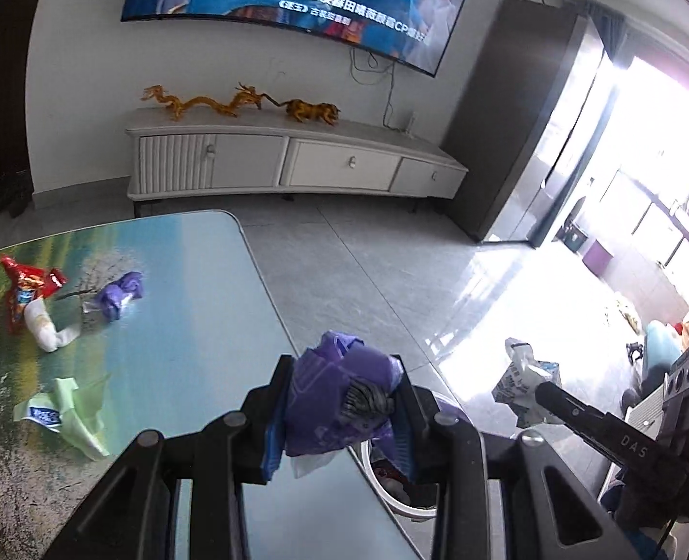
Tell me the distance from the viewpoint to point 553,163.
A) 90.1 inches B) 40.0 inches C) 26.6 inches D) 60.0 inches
D
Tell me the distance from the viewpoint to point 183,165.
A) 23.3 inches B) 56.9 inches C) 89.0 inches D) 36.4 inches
D
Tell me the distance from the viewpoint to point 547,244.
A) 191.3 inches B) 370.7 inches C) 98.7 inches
C
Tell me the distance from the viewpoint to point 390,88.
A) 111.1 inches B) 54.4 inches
B
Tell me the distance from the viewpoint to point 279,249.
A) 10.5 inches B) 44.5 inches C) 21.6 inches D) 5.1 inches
B
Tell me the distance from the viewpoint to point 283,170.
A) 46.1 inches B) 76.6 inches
A
